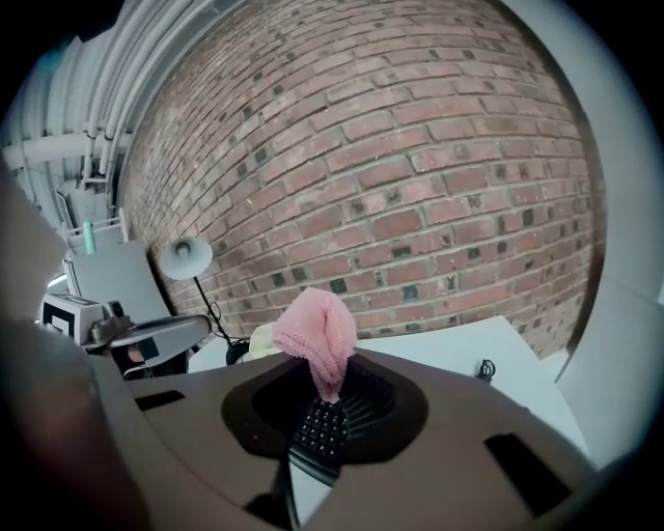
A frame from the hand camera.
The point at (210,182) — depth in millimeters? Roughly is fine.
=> ~412 mm
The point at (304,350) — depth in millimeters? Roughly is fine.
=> ~74 mm
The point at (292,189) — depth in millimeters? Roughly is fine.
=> ~358 mm
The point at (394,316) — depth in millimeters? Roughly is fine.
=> ~393 mm
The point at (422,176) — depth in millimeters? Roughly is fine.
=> ~274 mm
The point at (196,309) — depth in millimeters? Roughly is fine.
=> ~696 mm
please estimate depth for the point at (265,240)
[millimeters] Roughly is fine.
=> ~428 mm
